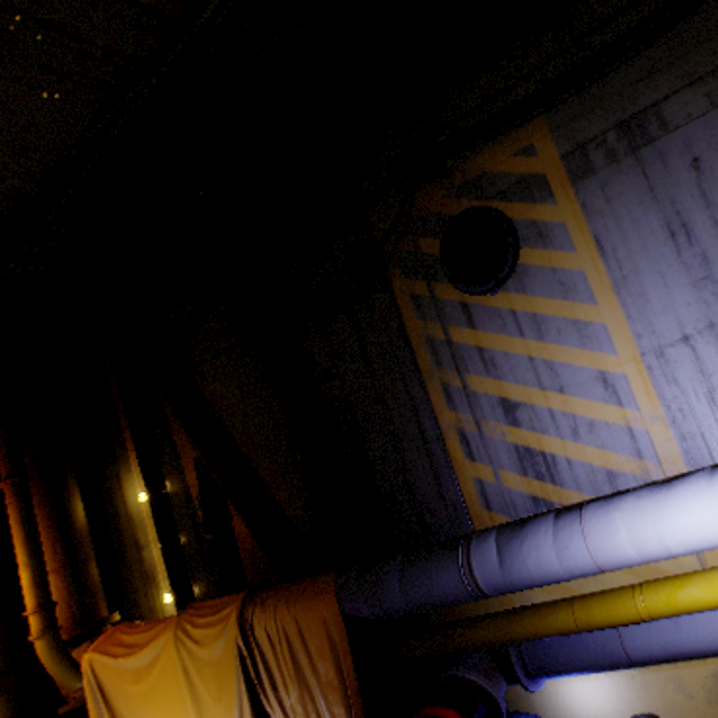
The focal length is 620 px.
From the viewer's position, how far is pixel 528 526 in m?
4.39

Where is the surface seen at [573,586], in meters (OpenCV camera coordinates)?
(1.92, 2.01, 5.32)

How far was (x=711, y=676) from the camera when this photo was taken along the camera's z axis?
15.2 feet

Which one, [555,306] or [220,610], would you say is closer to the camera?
[555,306]

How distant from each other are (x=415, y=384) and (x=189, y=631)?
332 cm

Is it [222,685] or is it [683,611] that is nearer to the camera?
[683,611]

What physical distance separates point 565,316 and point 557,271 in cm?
40

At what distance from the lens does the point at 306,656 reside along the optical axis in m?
5.60

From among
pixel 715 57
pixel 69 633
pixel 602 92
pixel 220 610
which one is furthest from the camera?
pixel 69 633

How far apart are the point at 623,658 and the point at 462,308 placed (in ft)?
10.6

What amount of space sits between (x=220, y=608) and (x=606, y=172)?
5.45 m

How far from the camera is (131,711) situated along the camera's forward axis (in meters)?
6.90

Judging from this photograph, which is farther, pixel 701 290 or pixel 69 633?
pixel 69 633

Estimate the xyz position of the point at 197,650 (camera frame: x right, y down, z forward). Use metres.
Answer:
(-1.51, 2.84, 6.46)

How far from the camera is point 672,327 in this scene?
4.71 meters

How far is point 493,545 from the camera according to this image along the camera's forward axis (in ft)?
14.8

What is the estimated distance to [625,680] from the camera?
506 centimetres

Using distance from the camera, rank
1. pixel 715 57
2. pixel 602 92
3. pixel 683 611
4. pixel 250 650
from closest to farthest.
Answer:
pixel 683 611 → pixel 715 57 → pixel 602 92 → pixel 250 650

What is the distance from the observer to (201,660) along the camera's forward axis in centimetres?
644

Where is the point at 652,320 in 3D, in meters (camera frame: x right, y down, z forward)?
(2.43, -0.32, 4.81)

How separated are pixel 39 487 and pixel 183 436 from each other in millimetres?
1782

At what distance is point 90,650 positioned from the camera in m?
7.37

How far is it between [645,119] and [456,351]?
2.63 m
